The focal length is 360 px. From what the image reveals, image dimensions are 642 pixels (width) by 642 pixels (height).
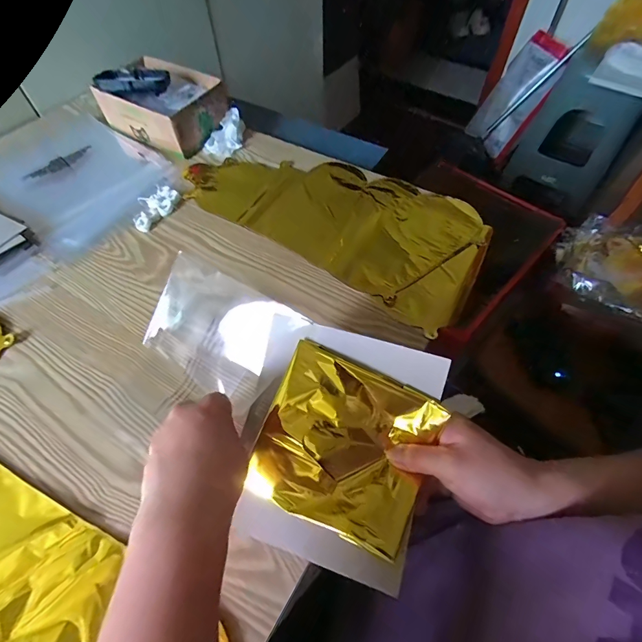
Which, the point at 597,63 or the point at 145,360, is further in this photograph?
the point at 597,63

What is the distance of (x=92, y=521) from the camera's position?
12.22 inches

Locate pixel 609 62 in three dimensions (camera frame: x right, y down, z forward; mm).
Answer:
(1065, -953, 1334)

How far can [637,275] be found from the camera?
29.10 inches

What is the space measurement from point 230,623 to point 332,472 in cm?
13.1

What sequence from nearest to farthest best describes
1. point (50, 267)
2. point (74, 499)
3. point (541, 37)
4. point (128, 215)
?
1. point (74, 499)
2. point (50, 267)
3. point (128, 215)
4. point (541, 37)

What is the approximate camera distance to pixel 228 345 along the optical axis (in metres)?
0.356

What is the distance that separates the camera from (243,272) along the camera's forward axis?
18.15 inches

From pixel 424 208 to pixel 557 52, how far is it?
6.251 ft

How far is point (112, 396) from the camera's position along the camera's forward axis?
1.236 feet

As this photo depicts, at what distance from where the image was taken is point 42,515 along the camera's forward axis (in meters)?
0.313

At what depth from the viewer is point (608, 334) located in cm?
69.6

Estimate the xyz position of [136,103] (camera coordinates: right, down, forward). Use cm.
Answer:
(-29.3, -34.6, 57.5)

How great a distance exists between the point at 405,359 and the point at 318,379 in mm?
79

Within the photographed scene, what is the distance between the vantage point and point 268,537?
29.7cm

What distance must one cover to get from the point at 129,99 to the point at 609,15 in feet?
6.840

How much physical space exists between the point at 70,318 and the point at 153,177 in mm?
272

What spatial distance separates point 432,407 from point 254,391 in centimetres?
16.5

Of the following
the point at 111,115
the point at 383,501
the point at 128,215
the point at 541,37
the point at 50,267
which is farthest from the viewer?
the point at 541,37

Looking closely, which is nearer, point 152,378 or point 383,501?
point 383,501

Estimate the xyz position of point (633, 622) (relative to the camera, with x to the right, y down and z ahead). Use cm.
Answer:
(14.7, 14.2, 17.0)

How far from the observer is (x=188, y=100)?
0.602 m

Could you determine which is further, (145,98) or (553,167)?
(553,167)
